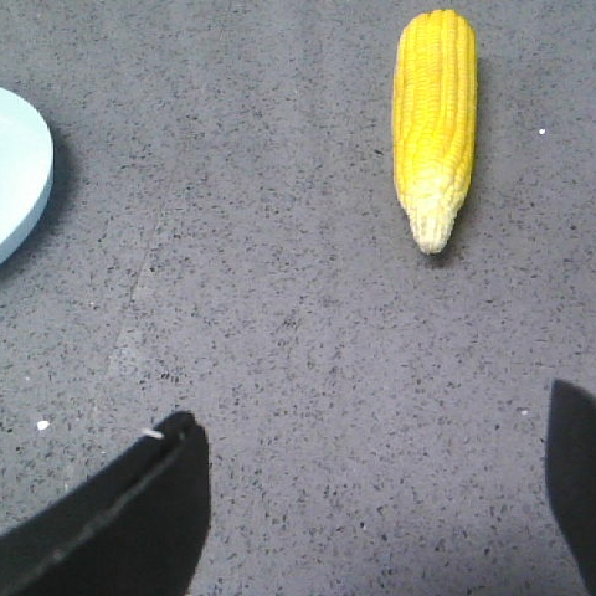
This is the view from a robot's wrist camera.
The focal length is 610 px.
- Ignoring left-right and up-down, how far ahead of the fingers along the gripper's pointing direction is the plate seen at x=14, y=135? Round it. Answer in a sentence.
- Along the tool axis, the plate sits beyond the tool tip by 28 cm.
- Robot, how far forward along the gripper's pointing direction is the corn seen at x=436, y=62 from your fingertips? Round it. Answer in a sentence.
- Moving straight along its axis, the tool tip reaches the level of the corn after 29 cm.
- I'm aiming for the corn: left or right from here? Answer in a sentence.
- Relative to the gripper, the corn is on the right.
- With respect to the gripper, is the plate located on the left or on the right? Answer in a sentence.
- Compared with the jaws, the plate is off to the left.
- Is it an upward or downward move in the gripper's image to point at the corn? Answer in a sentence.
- Judging by the wrist camera, the tool tip reaches alignment with the corn by moving up.
